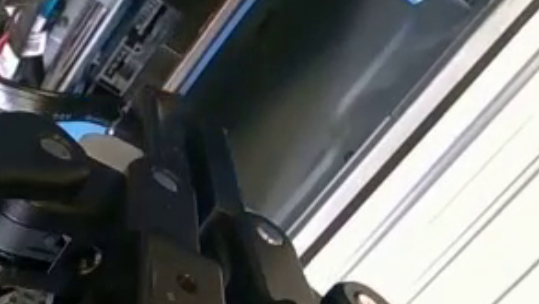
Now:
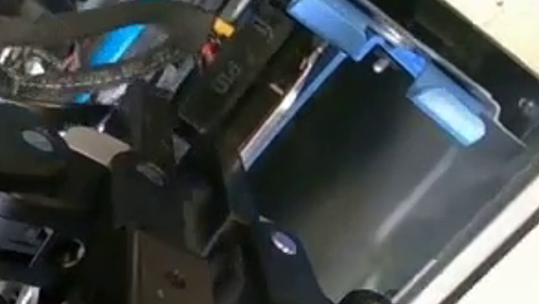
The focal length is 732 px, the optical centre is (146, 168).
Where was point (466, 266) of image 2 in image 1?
[416, 118]
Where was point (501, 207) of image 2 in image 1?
[447, 60]
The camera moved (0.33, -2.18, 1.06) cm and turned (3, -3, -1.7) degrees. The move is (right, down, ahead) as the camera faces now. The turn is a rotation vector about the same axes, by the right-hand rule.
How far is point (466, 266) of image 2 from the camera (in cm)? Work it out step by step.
Same point in image 1: (416, 118)
Lens distortion: small
Without the rotation = (416, 118) rotated by (-3, 3, 1.7) degrees = (461, 165)
Shift in y = 165 - 266 = -101 px
Pixels from centre = 165 - 168 = -3 px
Depth = (focal length * move down - pixels from centre * move ahead) / shift = (732 * (-2.18) - (-3) * 1.06) / (-101) = (-1595.76 - (-3.18)) / (-101) = -1592.58 / (-101) = 15.8 cm
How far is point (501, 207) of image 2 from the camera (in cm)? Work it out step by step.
Same point in image 1: (447, 60)
Lens distortion: small
Without the rotation = (447, 60) rotated by (-3, 3, 1.7) degrees = (493, 107)
Shift in y = 107 - 207 = -100 px
Pixels from centre = 107 - 168 = -61 px
Depth = (focal length * move down - pixels from centre * move ahead) / shift = (732 * (-2.18) - (-61) * 1.06) / (-100) = (-1595.76 - (-64.66)) / (-100) = -1531.1 / (-100) = 15.3 cm
